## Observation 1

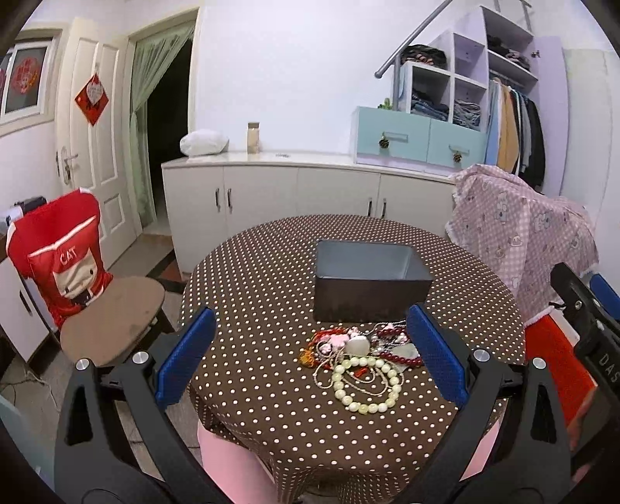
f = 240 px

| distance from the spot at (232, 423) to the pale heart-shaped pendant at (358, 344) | 6 inches |
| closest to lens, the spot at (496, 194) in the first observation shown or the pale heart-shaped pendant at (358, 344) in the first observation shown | the pale heart-shaped pendant at (358, 344) in the first observation shown |
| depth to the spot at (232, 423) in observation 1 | 6 inches |
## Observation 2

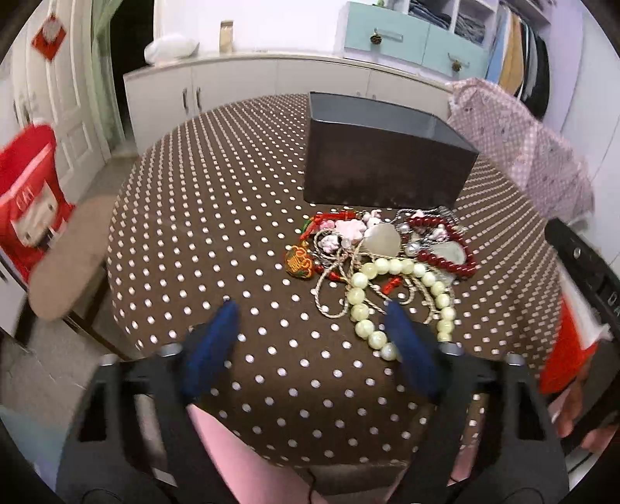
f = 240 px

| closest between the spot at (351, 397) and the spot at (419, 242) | the spot at (351, 397) |
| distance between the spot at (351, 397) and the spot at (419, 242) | 4 inches |
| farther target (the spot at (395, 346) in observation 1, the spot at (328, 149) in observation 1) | the spot at (328, 149) in observation 1 |
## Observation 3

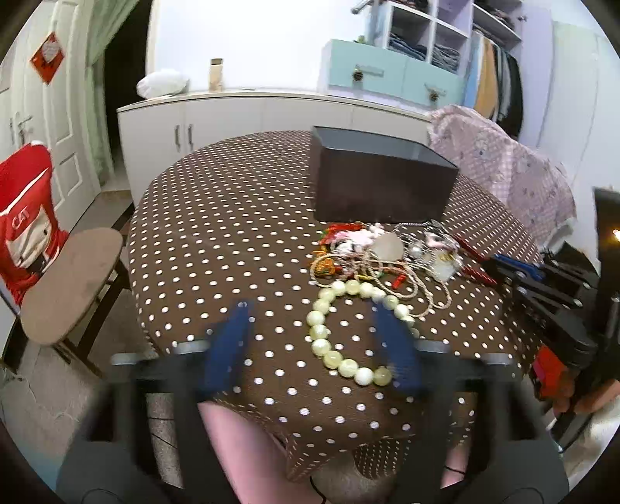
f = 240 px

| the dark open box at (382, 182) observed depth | 8 inches |
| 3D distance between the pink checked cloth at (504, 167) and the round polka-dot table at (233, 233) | 35 inches |
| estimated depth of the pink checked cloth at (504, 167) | 24 inches |
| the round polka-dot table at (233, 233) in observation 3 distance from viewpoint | 7 inches |
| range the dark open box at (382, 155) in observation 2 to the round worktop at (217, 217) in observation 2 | 5 inches |
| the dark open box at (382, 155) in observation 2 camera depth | 6 inches |
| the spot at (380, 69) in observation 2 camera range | 30 inches |
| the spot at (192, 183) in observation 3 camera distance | 10 inches |
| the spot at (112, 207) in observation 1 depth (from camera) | 58 inches |
